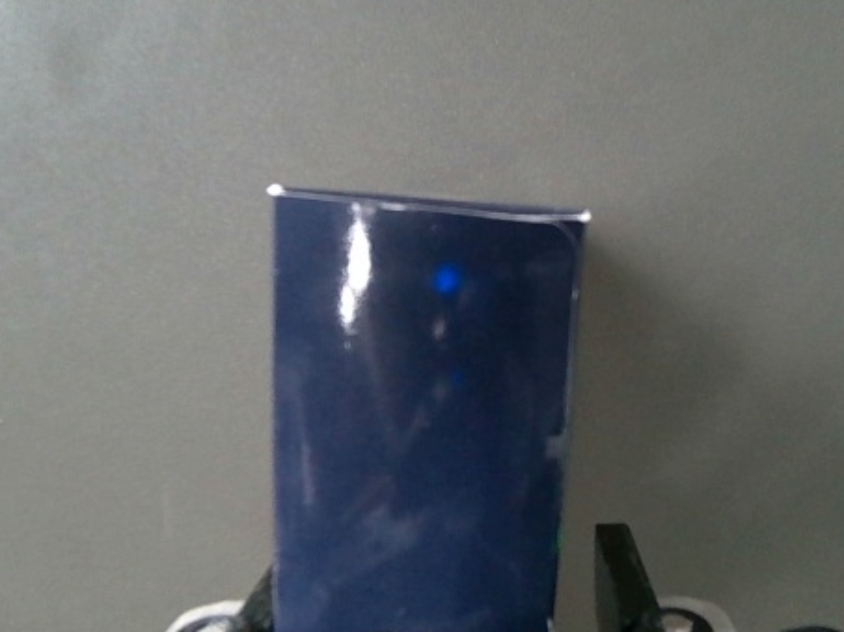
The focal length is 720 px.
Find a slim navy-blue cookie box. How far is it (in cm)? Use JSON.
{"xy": [425, 312], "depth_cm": 9.8}
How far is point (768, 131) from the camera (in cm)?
20.9
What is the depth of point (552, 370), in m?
0.100
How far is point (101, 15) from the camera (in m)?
0.207
